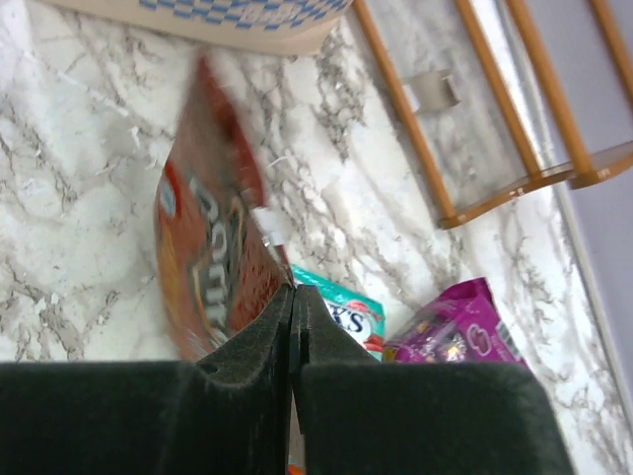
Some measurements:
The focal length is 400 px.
the surface at column 91, row 304 vs the surface at column 417, row 235, which is further away
Answer:
surface at column 417, row 235
How far from the surface at column 91, row 304 is the surface at column 417, row 235? I need it in cm. Leave out the unit.
Answer:
33.7
What's the camera depth reading for the surface at column 174, row 130? I need it in cm. Leave out the unit.
Answer:
37.0
